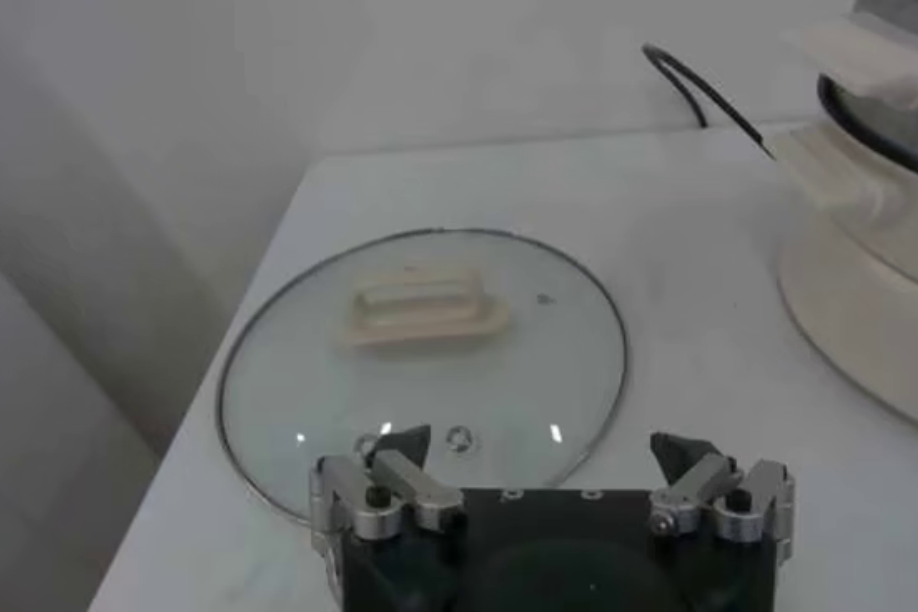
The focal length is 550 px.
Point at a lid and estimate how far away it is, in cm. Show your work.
Pixel: (449, 330)
Opposite edges: (218, 396), (623, 337)
Size in pixels = √((623 - 218)² + (396 - 337)²) = 409 px
Actual size ≈ 28.0 cm
Depth = focal length × actual size / size in pixels = 550 × 28.0 / 409 = 37.7 cm
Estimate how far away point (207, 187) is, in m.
0.638
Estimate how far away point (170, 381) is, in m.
0.834
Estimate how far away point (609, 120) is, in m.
0.631
